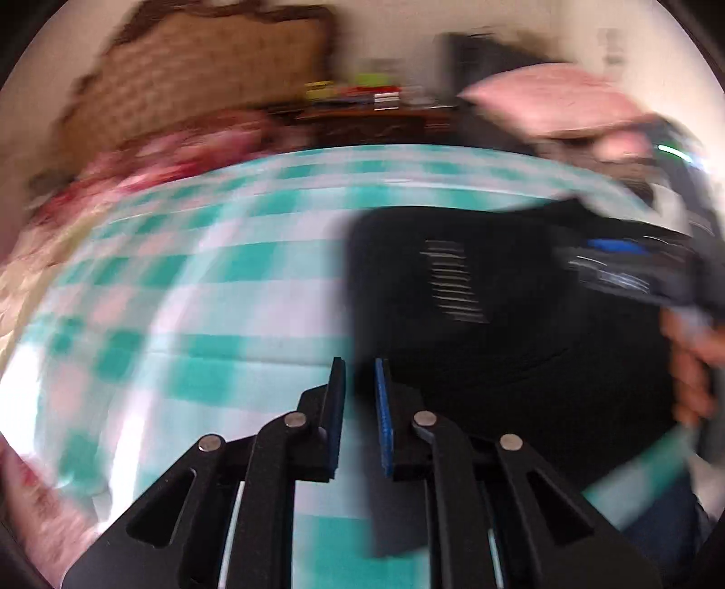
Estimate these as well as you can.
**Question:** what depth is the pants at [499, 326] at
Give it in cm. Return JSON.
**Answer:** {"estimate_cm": 15}

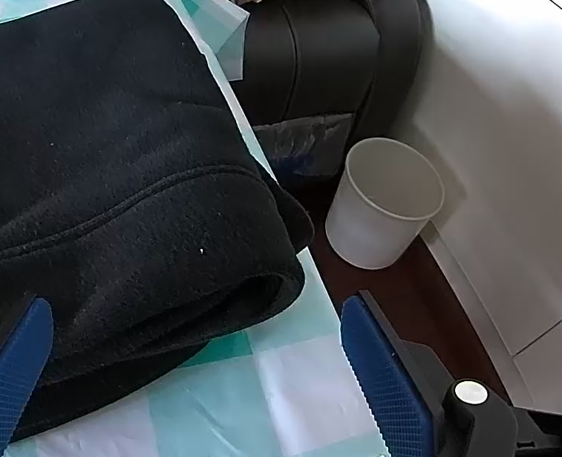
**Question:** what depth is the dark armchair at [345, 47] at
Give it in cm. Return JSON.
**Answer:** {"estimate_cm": 75}

